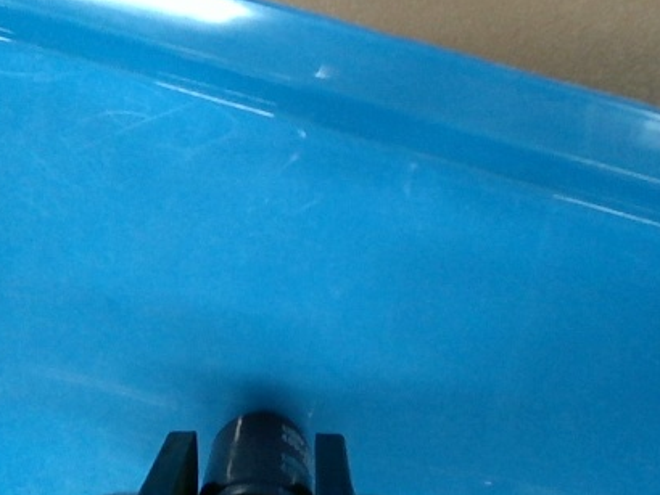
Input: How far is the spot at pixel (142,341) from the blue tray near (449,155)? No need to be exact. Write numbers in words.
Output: ten centimetres
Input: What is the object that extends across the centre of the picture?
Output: A blue tray
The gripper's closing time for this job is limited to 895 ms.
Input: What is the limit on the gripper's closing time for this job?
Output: The gripper's closing time is limited to 895 ms.
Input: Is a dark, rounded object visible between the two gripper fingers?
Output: Yes, a dark, rounded object is visible between the two fingers.
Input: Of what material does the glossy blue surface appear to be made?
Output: It appears to be made of plastic.
